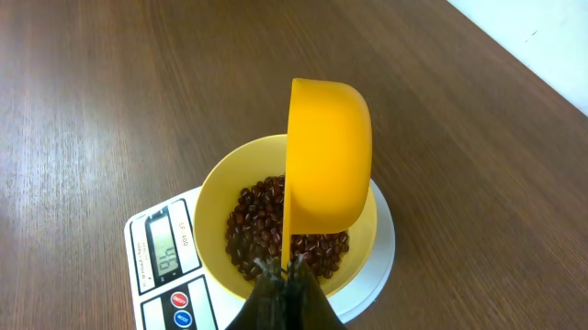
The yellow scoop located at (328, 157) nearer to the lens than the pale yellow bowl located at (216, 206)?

yes

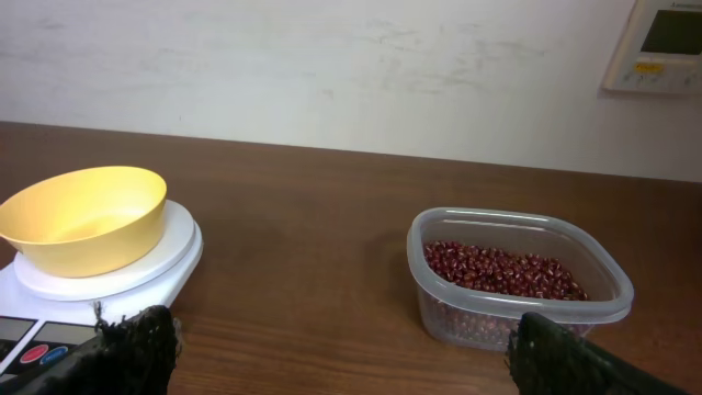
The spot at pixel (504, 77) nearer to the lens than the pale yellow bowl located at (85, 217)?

no

